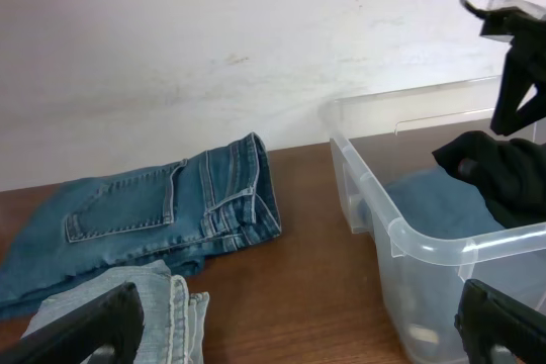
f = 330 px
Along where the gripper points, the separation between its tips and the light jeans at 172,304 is 11.1 centimeters.
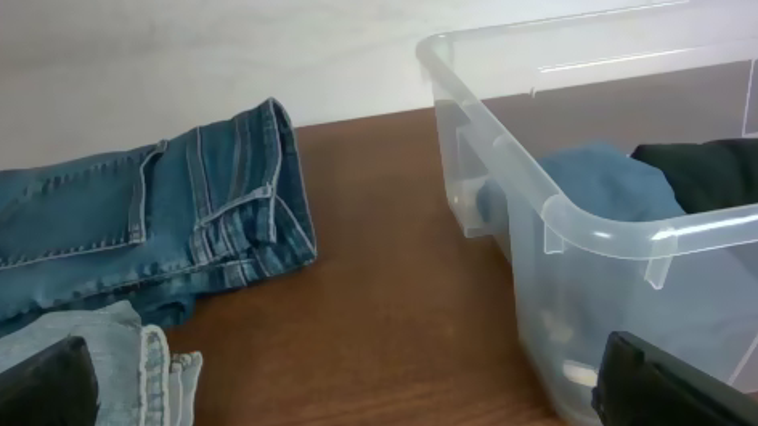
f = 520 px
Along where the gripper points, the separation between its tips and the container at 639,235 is 8.1 centimeters.
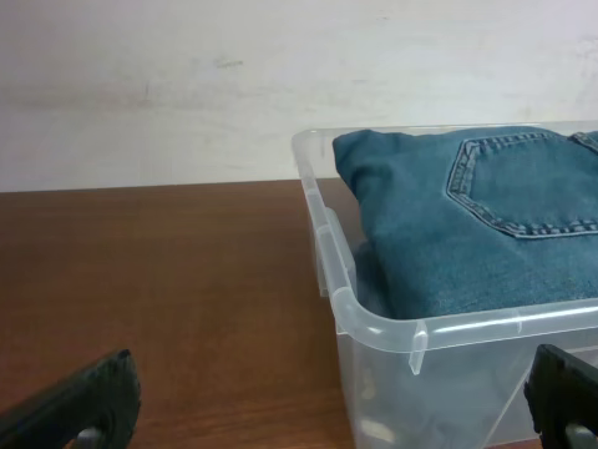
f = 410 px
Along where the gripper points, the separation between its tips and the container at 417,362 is 6.1 centimeters.
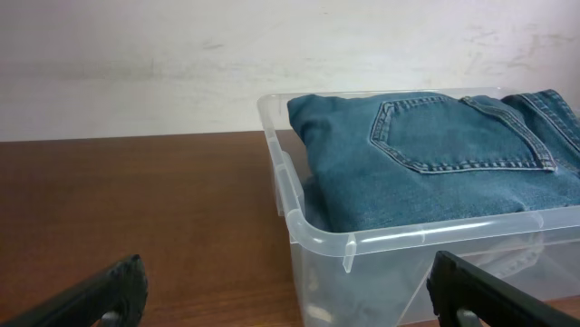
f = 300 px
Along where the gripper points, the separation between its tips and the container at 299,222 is 7.2 centimeters.
